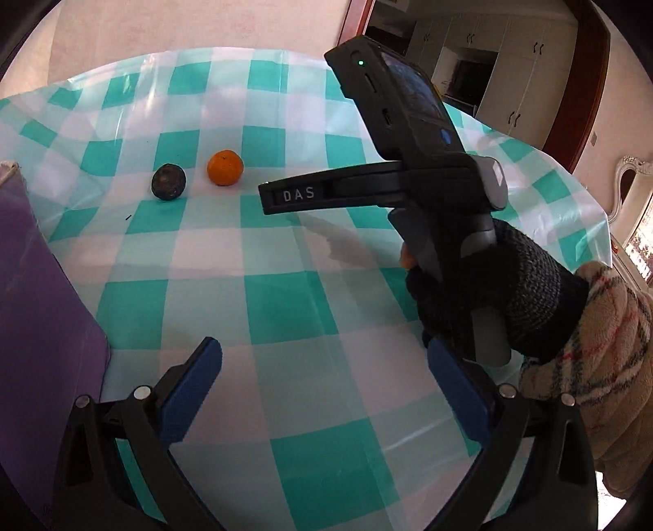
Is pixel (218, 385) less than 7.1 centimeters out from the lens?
no
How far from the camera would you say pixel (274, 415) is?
around 11.5 centimeters
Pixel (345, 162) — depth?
around 32.2 centimeters
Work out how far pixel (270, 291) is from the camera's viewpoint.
around 17.3 centimeters
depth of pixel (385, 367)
around 15.0 centimeters
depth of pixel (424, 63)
around 232.7 centimeters
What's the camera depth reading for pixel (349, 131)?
around 32.8 centimeters
